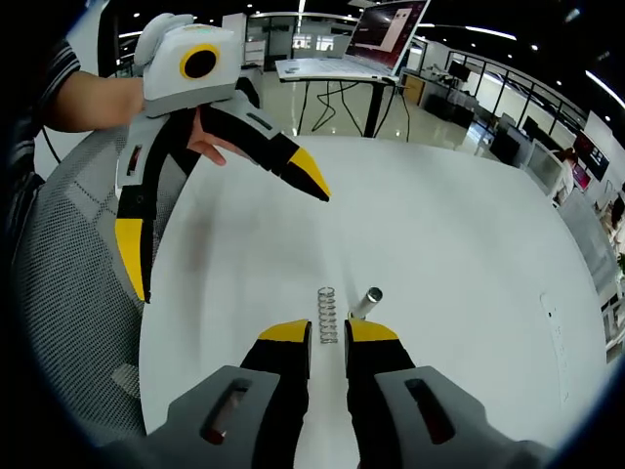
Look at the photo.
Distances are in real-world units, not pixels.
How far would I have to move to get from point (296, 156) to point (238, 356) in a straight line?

~17.4 cm

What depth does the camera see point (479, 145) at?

~304.1 cm

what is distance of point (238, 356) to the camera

~14.5 cm

